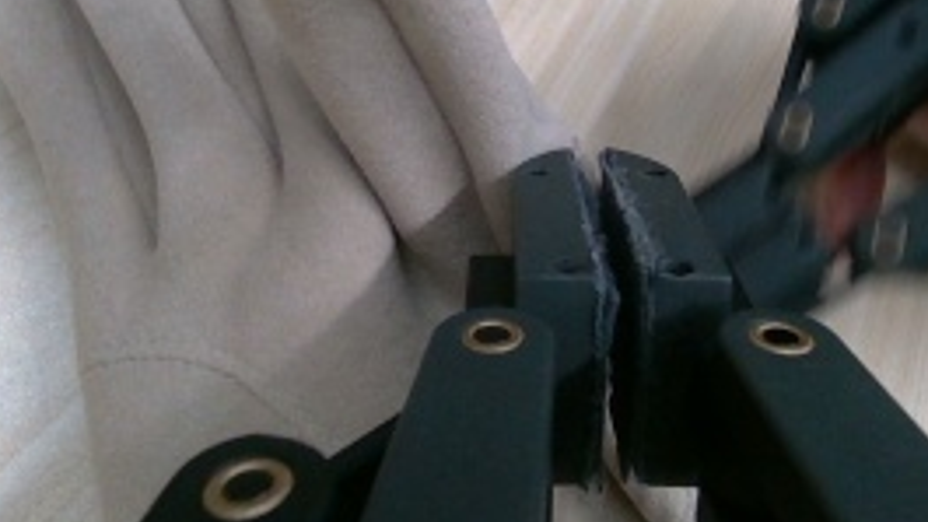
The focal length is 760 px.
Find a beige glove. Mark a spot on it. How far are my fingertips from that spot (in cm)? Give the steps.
Where the fingertips would meet: pixel (586, 219), depth ≈ 11.4 cm
Beige glove: pixel (288, 117), depth ≈ 13.2 cm
Forward = object depth - fingertip depth = 13.2 - 11.4 = 1.8 cm
Right of the fingertips ≈ -5.0 cm
Down from the fingertips ≈ -1.6 cm
Distance = √(forward² + right² + down²) = √(1.8² + (-5.0)² + (-1.6)²) = 5.5 cm
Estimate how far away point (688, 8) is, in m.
0.225
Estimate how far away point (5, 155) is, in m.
0.122
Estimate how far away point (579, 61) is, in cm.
19.6
